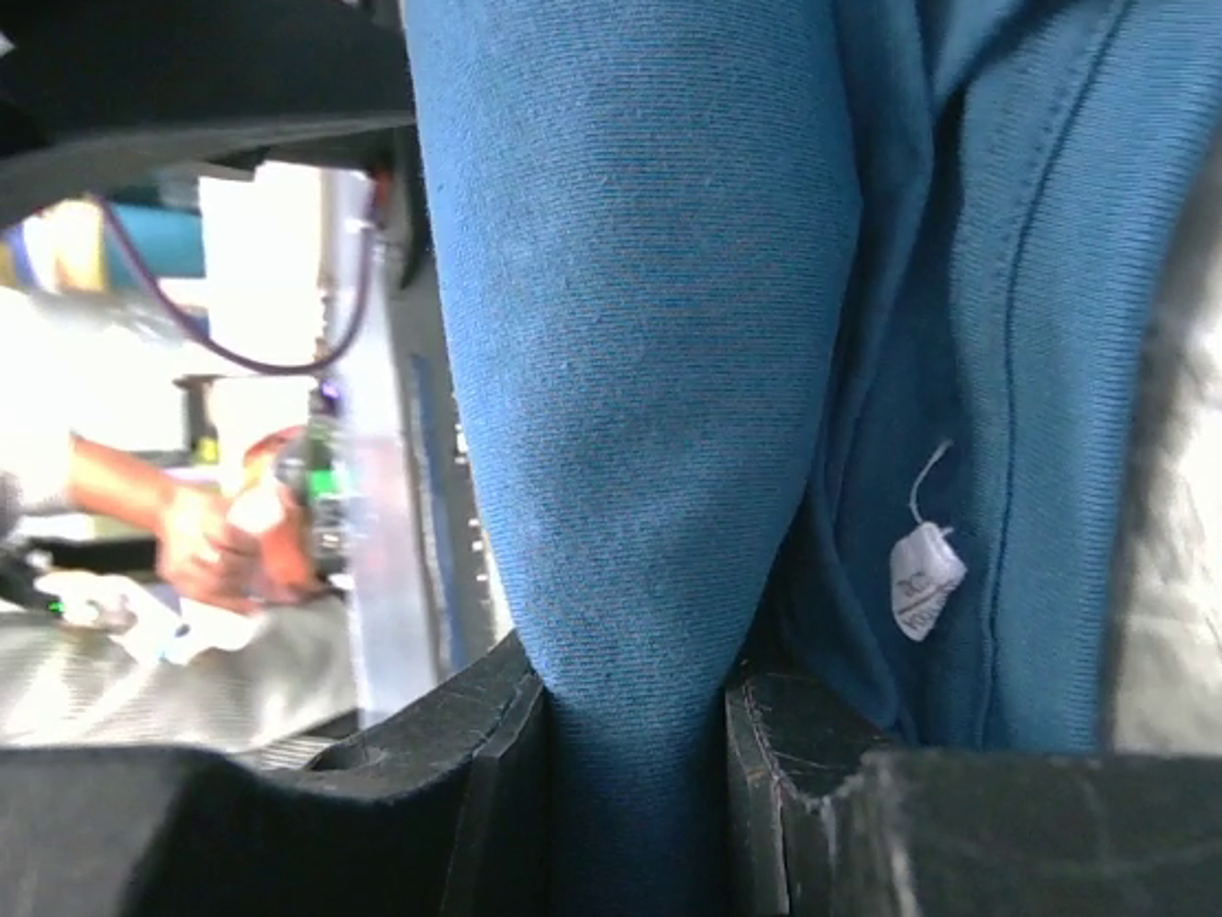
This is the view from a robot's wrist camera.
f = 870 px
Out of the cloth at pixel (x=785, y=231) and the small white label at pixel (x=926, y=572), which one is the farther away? small white label
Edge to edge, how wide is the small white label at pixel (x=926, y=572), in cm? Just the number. 1.0
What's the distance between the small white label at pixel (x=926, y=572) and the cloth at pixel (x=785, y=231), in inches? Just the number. 2.1
